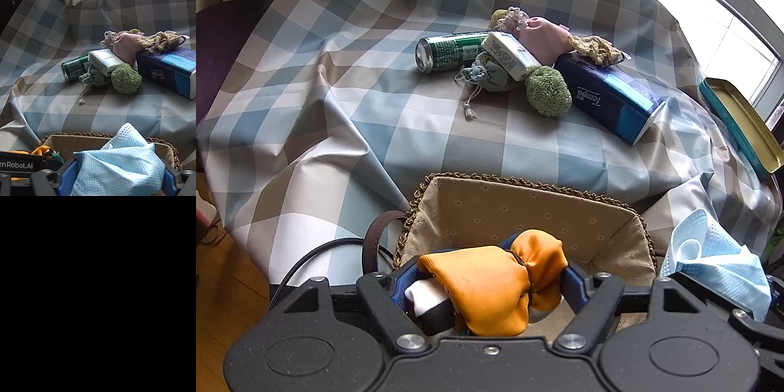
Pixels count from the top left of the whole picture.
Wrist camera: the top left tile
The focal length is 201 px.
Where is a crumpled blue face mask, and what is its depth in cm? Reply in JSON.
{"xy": [118, 172], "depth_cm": 11.0}
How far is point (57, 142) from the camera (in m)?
0.35
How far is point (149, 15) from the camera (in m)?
0.67
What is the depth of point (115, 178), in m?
0.11
